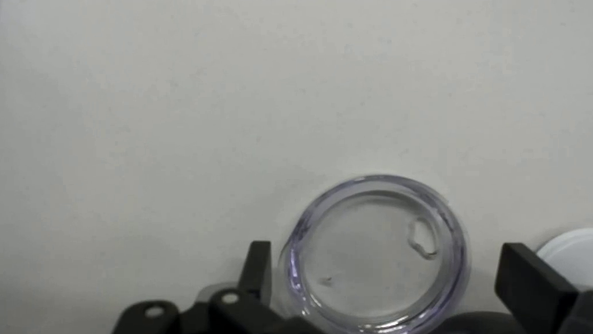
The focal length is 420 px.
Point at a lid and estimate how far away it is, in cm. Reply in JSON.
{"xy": [375, 259], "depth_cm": 19.0}
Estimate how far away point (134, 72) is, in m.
0.17
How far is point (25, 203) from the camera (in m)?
0.18
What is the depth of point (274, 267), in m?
0.19
